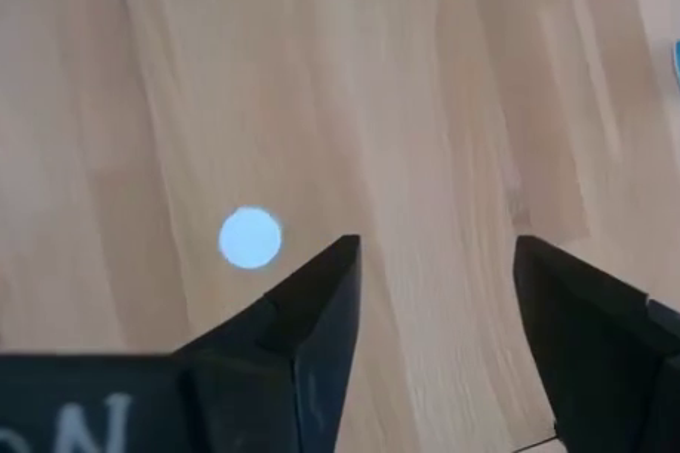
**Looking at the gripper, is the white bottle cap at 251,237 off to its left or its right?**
Easy: left.

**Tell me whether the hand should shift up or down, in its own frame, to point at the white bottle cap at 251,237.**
It's down.

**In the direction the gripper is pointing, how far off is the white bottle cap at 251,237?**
The white bottle cap at 251,237: 9.3 centimeters.

